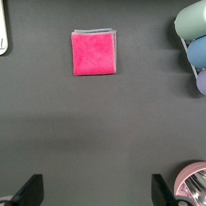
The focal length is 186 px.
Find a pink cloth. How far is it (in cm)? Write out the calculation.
Position in the image: (94, 52)
Edges: (93, 30), (95, 75)
Span in the image = √((95 - 93)² + (75 - 30)²) = 45 px
Actual span ≈ 12.1 cm
Distance = focal length × actual span / span in the image = 186 × 12.1 / 45 = 50.0 cm
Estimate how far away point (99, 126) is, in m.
0.587
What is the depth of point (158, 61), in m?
0.529
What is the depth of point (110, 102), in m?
0.565
